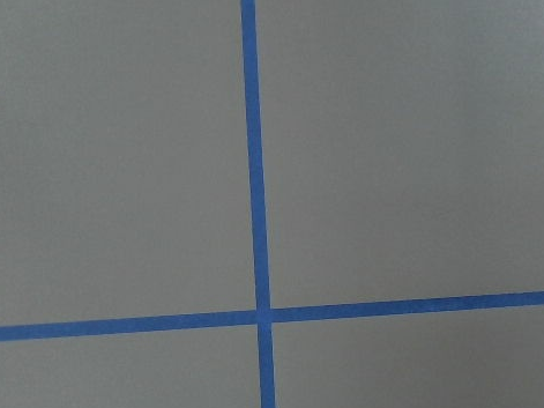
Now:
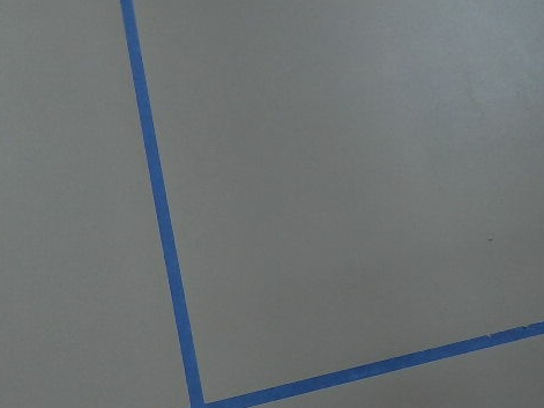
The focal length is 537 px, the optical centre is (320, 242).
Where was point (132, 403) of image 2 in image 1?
[196, 296]
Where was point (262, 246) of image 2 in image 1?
[354, 152]
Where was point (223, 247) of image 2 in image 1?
[312, 146]
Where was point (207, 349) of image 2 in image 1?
[280, 253]
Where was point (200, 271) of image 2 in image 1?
[284, 168]
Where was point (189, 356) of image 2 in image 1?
[261, 257]
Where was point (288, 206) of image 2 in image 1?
[389, 111]
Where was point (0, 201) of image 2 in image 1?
[77, 54]
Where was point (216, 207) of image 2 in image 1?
[311, 100]
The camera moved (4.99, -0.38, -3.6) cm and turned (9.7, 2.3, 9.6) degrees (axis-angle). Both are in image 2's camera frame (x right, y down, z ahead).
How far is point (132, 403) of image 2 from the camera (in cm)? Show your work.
Same point in image 1: (196, 296)
Lens distortion: small
With the camera's turn undone = (196, 296) rotated by (-9.7, -2.3, -9.6) degrees = (187, 414)
Shift in x = 187 - 132 = 55 px
Pixels from centre = 187 - 320 = -133 px
Depth = (focal length * move right - pixels from centre * move ahead) / shift = (537 * 4.99 - (-133) * (-3.6)) / 55 = (2679.63 - 478.8) / 55 = 2200.83 / 55 = 40.0 cm
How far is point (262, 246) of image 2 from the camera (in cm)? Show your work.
Same point in image 1: (354, 152)
Lens distortion: small
With the camera's turn undone = (354, 152) rotated by (-9.7, -2.3, -9.6) degrees = (324, 241)
Shift in x = 324 - 262 = 62 px
Pixels from centre = 324 - 320 = 4 px
Depth = (focal length * move right - pixels from centre * move ahead) / shift = (537 * 4.99 - 4 * (-3.6)) / 62 = (2679.63 - (-14.4)) / 62 = 2694.03 / 62 = 43.5 cm
